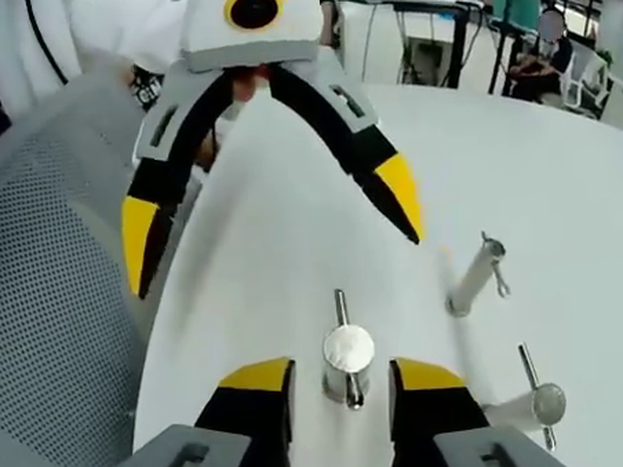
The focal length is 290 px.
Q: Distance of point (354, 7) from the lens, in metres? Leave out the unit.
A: 1.546
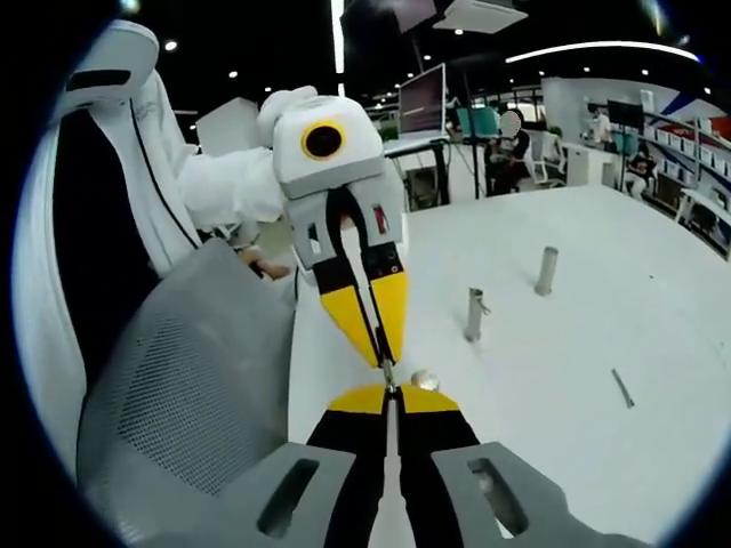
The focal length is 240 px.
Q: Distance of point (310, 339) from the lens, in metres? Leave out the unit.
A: 0.294
